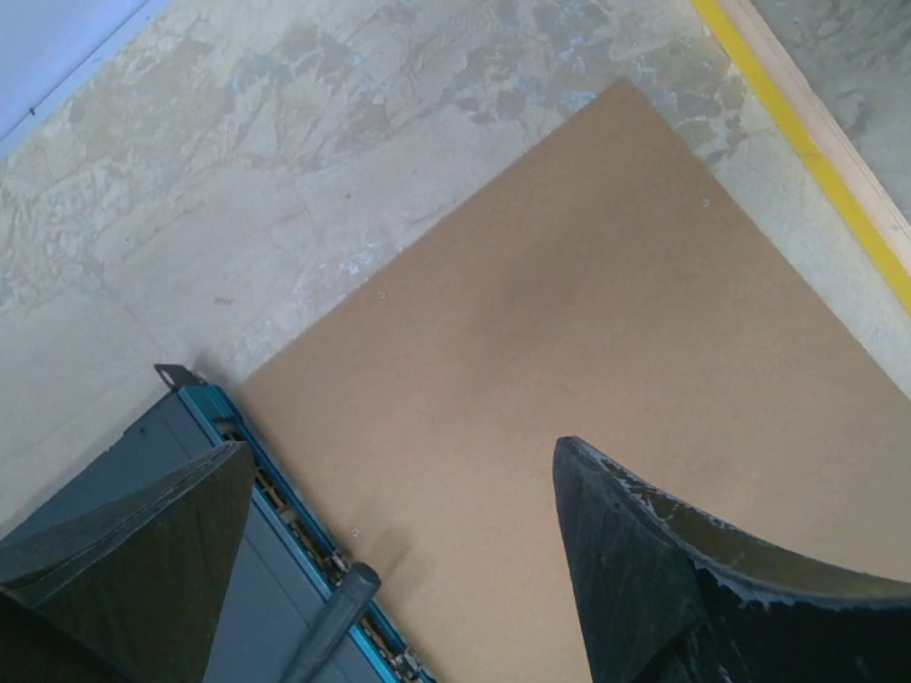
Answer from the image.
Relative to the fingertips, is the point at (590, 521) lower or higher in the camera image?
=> lower
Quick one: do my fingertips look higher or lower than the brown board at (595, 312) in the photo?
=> lower
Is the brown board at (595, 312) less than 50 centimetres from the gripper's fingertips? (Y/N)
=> Y
